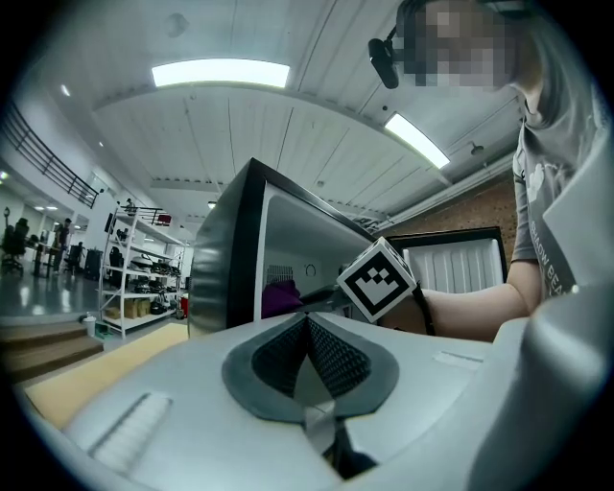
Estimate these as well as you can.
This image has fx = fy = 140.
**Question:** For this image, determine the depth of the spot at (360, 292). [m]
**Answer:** 0.151 metres

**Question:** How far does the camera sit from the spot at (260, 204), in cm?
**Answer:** 12.8 centimetres

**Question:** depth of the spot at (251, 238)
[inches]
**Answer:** 4.6 inches

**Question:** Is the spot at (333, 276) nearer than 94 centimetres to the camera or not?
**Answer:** Yes

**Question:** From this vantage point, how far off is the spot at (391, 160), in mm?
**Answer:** 1935 millimetres

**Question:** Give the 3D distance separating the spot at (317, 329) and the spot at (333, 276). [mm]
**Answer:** 401 millimetres

